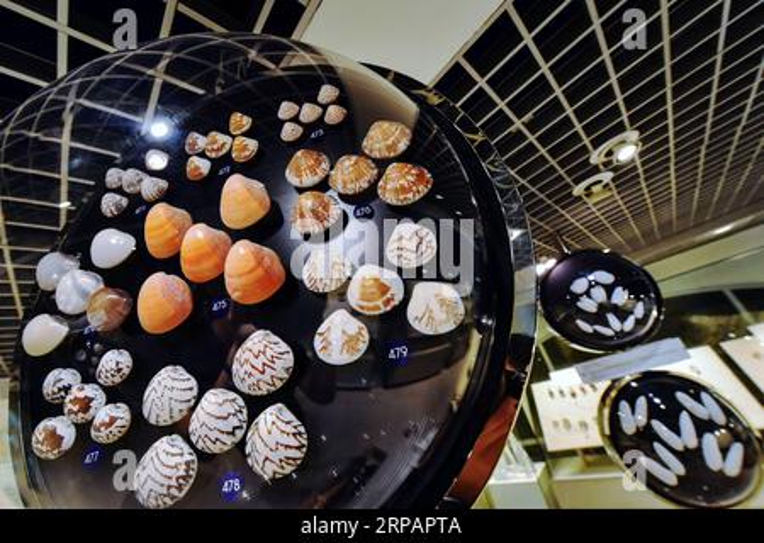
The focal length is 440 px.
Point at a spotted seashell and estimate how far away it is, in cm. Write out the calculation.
Location: (275, 443)
Edges: (269, 479), (282, 404)
Apparent size = sqrt((282 - 269)^2 + (479 - 404)^2) = 76 px
Real size: about 5.0 cm
Depth = focal length * real size / apparent size = 440 * 5.0 / 76 = 28.9 cm
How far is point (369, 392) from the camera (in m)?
0.296
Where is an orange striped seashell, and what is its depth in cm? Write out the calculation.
Location: (252, 272)
Edges: (243, 240), (260, 301)
Apparent size = sqrt((260 - 243)^2 + (301 - 240)^2) = 63 px
Real size: about 5.0 cm
Depth = focal length * real size / apparent size = 440 * 5.0 / 63 = 34.9 cm
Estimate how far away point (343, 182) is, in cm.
37.9
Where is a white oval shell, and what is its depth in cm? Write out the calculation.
Location: (218, 421)
Edges: (206, 452), (230, 391)
Apparent size = sqrt((230 - 206)^2 + (452 - 391)^2) = 66 px
Real size: about 4.6 cm
Depth = focal length * real size / apparent size = 440 * 4.6 / 66 = 30.7 cm
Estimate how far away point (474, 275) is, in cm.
31.5
